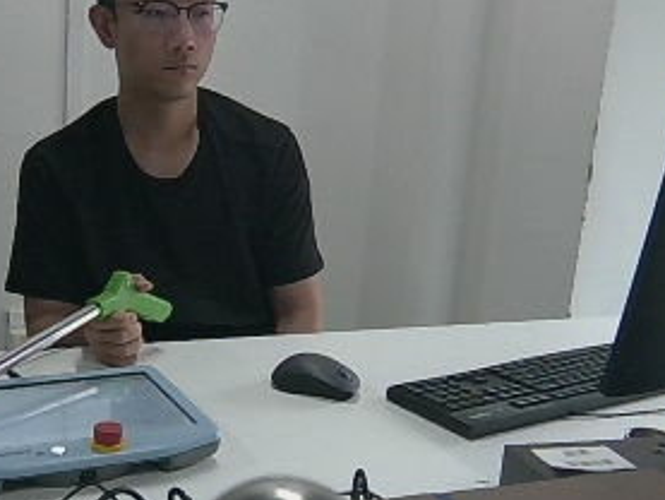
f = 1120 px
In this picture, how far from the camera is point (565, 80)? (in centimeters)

roughly 246.6 centimeters

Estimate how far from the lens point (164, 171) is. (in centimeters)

roughly 170.6 centimeters

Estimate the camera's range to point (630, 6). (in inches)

roughly 93.1 inches

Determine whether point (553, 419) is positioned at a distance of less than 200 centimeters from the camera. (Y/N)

Y

